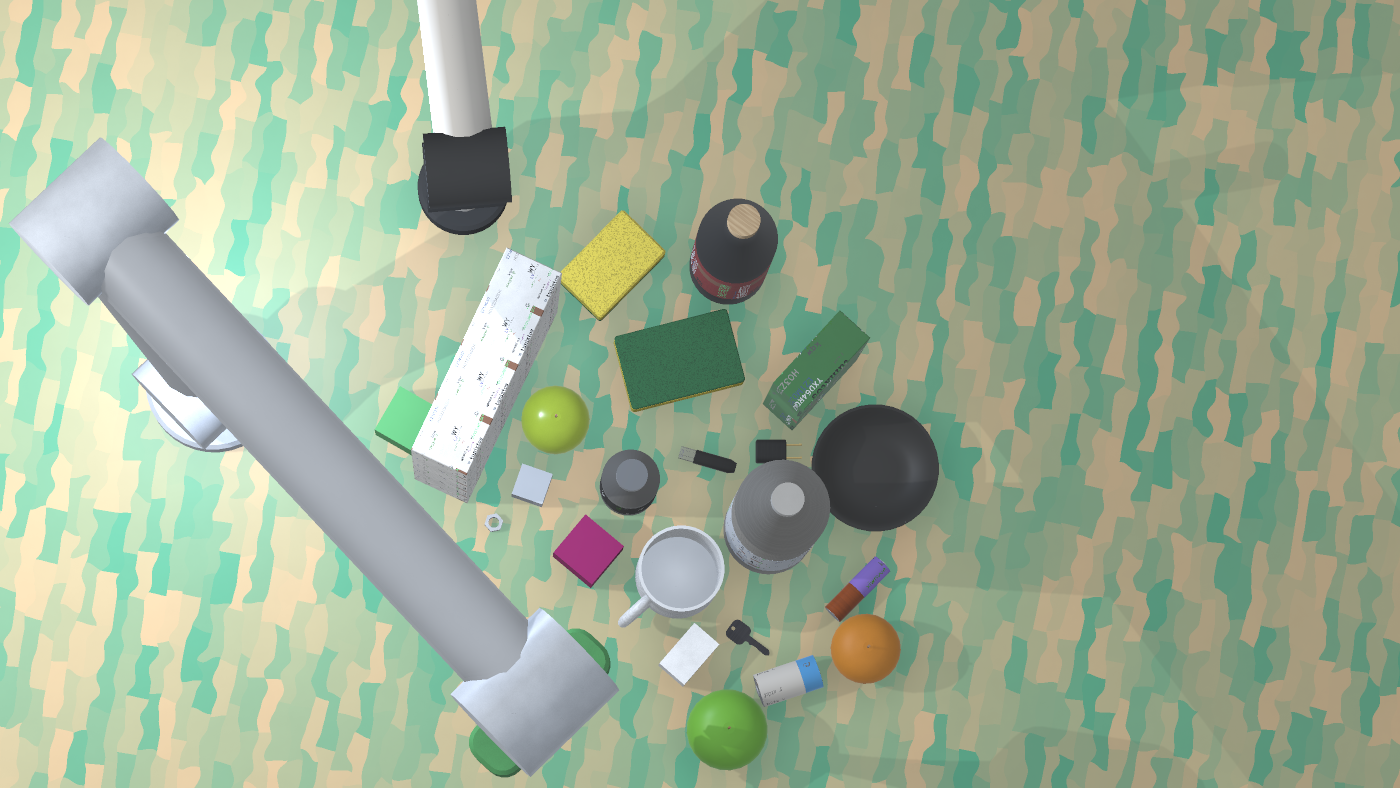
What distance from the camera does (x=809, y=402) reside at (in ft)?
15.51

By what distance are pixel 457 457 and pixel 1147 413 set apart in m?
0.73

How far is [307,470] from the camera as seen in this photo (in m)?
4.33

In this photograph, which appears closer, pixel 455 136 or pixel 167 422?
pixel 455 136

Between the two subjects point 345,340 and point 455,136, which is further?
point 345,340

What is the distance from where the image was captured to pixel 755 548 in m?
4.68

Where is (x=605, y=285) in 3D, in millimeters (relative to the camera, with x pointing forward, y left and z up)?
(4881, 92, 105)

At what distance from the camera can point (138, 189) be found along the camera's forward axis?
4316mm

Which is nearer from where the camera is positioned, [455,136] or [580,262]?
[455,136]

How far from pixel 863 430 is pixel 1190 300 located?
0.35 meters

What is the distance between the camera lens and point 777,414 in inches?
192.32

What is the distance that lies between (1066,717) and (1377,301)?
20.22 inches

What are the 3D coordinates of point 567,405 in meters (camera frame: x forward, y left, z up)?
(4.837, 0.127, -0.011)

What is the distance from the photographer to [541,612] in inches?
171.98

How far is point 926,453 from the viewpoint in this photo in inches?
192.29

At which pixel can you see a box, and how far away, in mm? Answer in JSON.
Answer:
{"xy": [816, 370], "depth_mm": 4730}

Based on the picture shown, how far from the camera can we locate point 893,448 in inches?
192.95

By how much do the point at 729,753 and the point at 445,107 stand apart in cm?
74.3
